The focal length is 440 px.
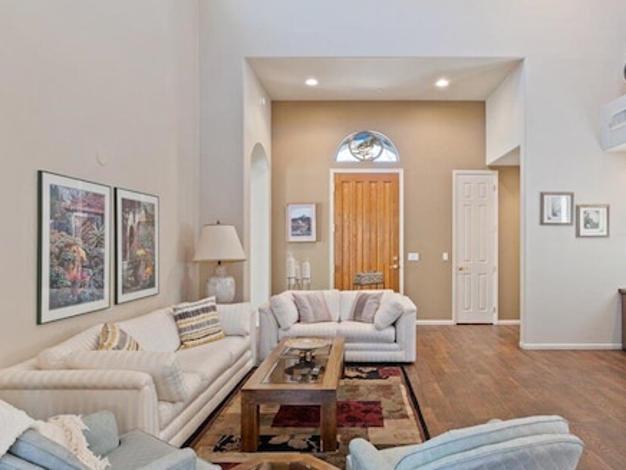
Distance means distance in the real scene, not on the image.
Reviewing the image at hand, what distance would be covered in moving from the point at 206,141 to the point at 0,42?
9.41ft

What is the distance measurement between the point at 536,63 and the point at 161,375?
5.29m

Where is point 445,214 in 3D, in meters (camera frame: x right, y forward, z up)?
(2.16, 6.96, 0.32)

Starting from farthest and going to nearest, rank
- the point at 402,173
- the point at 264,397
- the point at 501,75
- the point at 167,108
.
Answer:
the point at 402,173, the point at 501,75, the point at 167,108, the point at 264,397

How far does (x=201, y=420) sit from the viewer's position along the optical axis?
3.30m

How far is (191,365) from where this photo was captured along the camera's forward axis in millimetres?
3500

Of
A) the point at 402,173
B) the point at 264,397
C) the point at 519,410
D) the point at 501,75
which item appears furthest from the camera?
the point at 402,173

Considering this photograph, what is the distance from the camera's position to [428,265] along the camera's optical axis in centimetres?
697

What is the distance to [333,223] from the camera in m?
7.11

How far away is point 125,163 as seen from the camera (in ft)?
13.4

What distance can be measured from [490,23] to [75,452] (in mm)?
5767

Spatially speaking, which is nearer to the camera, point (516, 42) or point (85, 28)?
point (85, 28)

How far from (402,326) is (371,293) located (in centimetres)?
66

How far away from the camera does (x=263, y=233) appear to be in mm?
6976

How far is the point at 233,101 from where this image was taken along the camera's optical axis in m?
5.64

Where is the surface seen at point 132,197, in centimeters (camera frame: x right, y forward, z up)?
(-156, 418, 33)

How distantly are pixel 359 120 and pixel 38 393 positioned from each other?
226 inches

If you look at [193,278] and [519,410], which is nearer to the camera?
[519,410]

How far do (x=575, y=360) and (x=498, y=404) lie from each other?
5.99 ft

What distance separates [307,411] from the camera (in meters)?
3.54

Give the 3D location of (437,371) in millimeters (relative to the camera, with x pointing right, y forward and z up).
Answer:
(1293, 4442, -1414)

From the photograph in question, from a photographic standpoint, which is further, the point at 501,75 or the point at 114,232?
the point at 501,75

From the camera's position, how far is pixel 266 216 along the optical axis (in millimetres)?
6959
